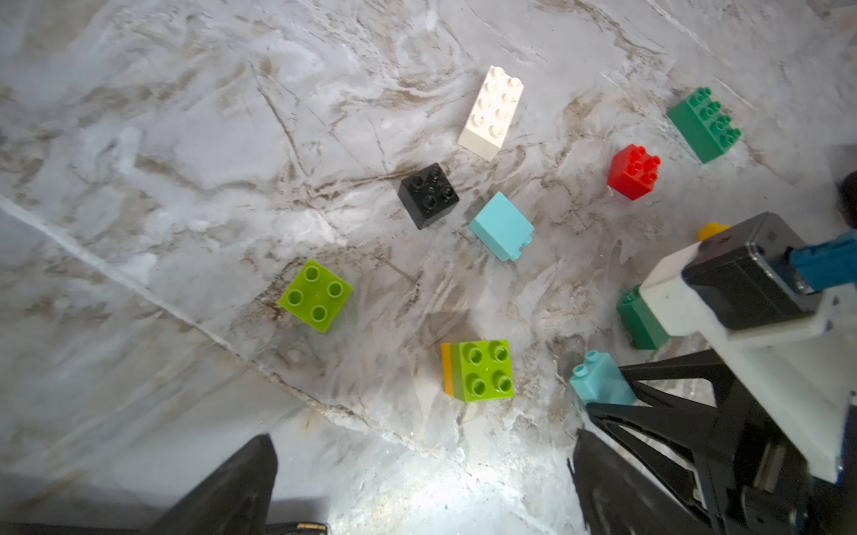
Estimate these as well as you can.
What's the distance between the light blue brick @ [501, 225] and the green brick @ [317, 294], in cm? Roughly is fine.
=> I'd say 14 centimeters.
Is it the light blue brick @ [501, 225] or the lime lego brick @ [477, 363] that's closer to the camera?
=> The lime lego brick, I think.
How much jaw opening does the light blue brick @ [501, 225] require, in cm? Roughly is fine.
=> Somewhere near 4 centimeters.
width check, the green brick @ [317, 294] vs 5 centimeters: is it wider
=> No.
